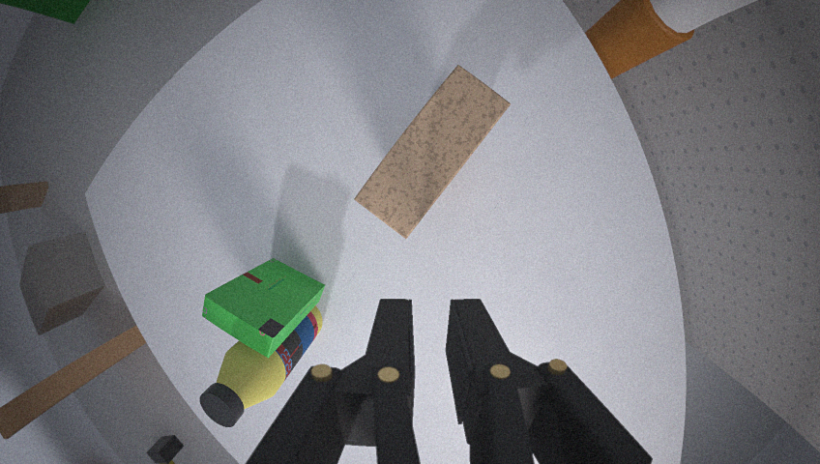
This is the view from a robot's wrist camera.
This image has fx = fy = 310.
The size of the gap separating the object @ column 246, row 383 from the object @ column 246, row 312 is 0.4 centimeters.
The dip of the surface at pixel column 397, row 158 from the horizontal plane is 0°.
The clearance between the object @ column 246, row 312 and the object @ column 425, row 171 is 11.9 centimeters.
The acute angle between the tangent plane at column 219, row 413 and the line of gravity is 90°.
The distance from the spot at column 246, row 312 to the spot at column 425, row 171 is 16.8 centimeters.
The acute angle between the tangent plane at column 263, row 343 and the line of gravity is 90°.
